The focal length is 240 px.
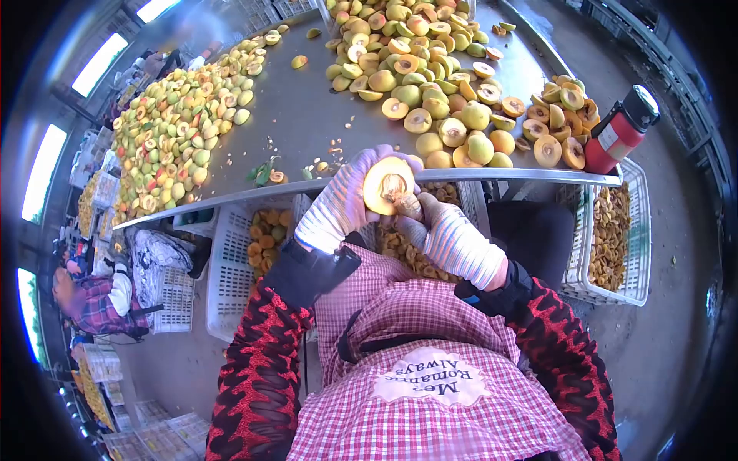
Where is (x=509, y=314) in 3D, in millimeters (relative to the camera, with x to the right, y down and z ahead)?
(154, 90, 236)

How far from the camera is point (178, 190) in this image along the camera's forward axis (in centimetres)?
58.1

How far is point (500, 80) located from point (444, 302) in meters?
0.617

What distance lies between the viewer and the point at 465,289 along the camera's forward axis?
291mm

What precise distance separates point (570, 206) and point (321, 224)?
86.3 cm

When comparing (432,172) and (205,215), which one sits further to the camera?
(205,215)

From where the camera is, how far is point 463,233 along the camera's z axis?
24.6 cm

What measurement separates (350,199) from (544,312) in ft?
0.856

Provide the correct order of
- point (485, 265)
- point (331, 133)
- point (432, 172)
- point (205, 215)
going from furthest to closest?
1. point (205, 215)
2. point (331, 133)
3. point (432, 172)
4. point (485, 265)

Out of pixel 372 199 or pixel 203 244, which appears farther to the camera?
pixel 203 244

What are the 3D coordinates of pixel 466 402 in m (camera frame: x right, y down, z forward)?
(0.075, 0.140, 0.154)

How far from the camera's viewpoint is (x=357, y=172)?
24.7 cm

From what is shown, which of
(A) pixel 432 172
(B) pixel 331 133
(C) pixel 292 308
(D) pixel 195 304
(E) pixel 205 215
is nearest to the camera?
(C) pixel 292 308

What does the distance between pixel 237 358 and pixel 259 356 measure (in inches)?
1.08

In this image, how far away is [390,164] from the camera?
0.864 ft

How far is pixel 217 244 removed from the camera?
71.4 centimetres

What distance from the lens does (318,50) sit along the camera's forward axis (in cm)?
66.5

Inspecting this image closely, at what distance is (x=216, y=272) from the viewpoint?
2.294 feet

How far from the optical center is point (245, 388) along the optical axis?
169 millimetres

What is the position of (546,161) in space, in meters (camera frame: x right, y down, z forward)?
(0.365, -0.165, 0.397)

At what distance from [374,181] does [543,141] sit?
39.9 centimetres

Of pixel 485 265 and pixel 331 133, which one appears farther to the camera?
pixel 331 133

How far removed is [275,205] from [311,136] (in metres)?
0.366
